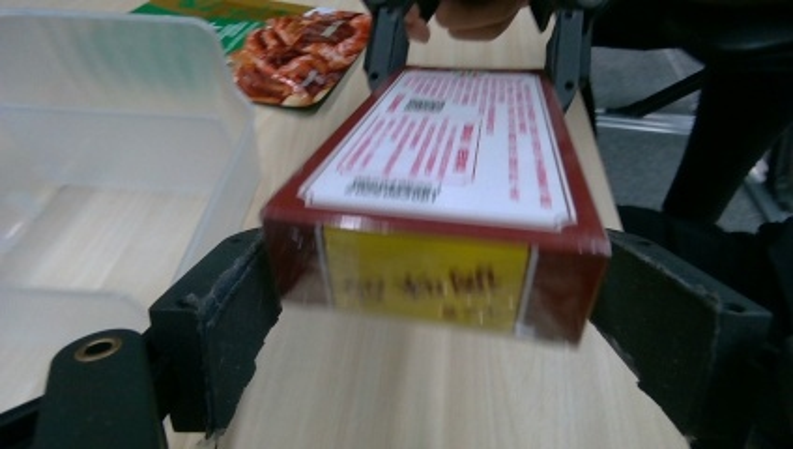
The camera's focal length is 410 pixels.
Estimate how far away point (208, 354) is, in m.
0.064
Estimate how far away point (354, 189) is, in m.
0.089
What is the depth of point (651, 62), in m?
1.380
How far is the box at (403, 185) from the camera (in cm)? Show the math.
Real span ≈ 6.2 cm
Opposite edges: (300, 170), (595, 213)
Span in pixels = √((595 - 300)² + (213 - 170)²) = 298 px
Depth = focal length · real span / span in pixels = 410 · 6.2 / 298 = 8.5 cm
